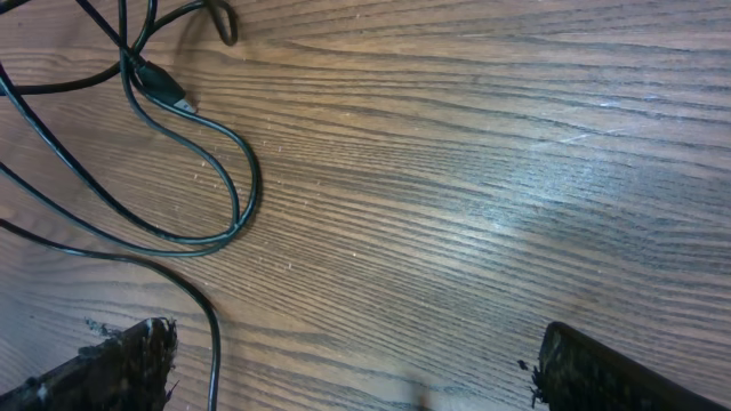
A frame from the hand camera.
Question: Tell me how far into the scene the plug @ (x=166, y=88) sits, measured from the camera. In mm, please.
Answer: Approximately 265mm

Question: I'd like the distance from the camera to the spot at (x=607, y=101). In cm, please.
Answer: Approximately 15.2cm

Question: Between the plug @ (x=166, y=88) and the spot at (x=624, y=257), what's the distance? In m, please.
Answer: Approximately 0.292m

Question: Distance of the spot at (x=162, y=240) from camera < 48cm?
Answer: Yep

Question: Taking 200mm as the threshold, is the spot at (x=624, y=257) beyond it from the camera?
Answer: Nope

